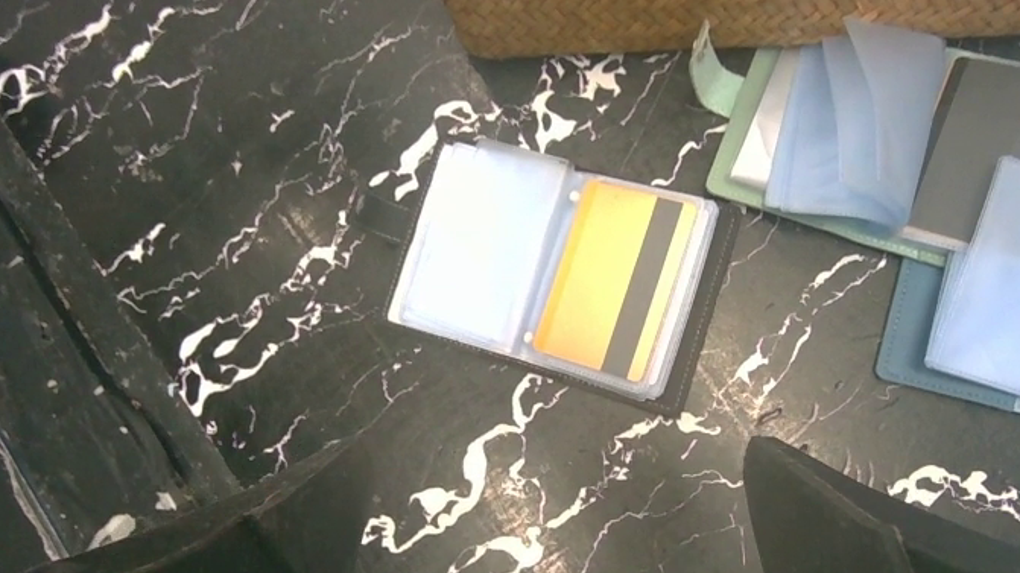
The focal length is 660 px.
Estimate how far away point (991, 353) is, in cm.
27.7
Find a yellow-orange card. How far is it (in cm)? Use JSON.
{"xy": [630, 230], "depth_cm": 30.8}
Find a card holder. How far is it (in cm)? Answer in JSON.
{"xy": [563, 260], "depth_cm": 31.3}
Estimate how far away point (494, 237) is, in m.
0.32
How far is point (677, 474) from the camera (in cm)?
30.8
